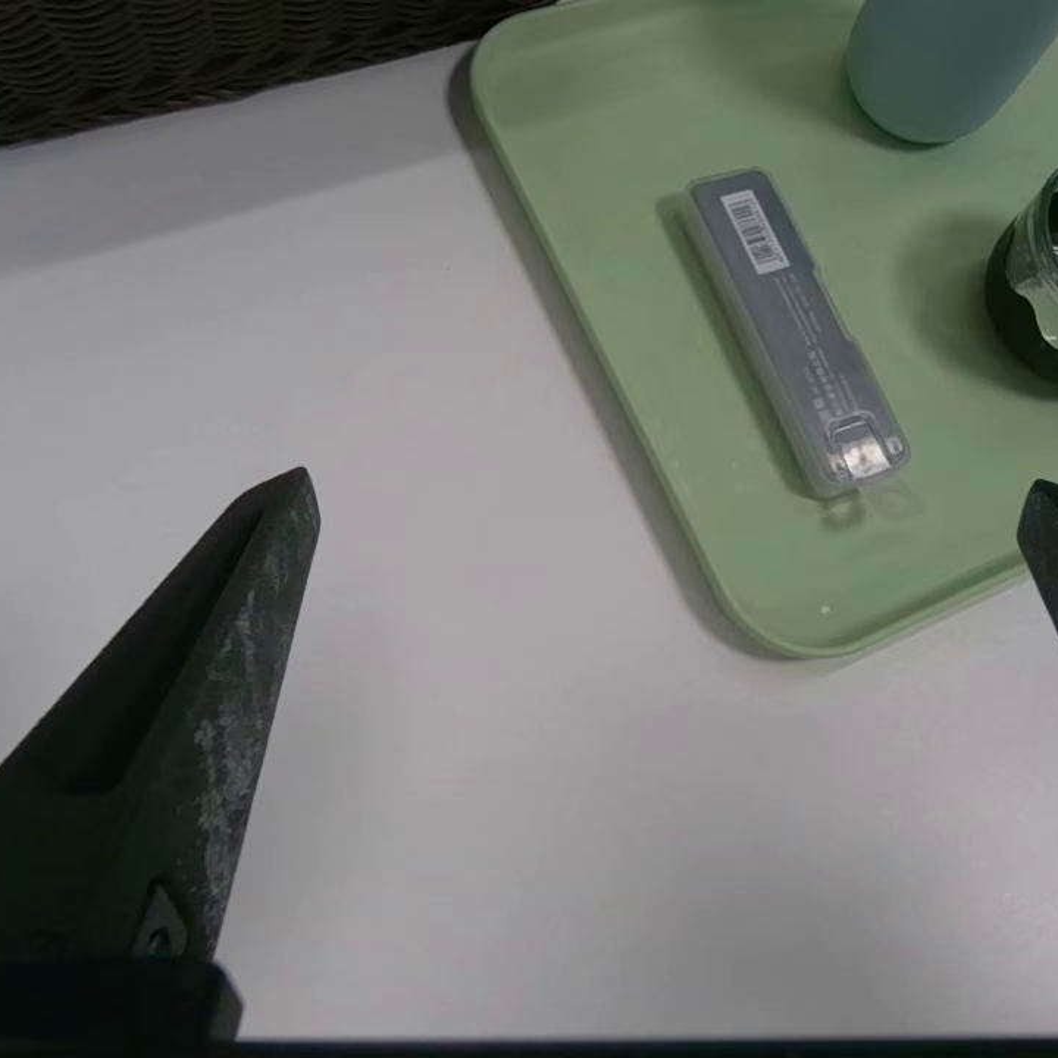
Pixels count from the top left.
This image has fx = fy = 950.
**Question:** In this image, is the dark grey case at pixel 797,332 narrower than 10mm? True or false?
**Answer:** false

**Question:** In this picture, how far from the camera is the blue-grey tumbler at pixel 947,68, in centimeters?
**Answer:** 33.8cm

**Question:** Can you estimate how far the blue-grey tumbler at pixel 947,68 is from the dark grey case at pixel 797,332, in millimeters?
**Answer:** 114mm

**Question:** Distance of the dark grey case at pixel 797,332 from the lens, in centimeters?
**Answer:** 32.7cm

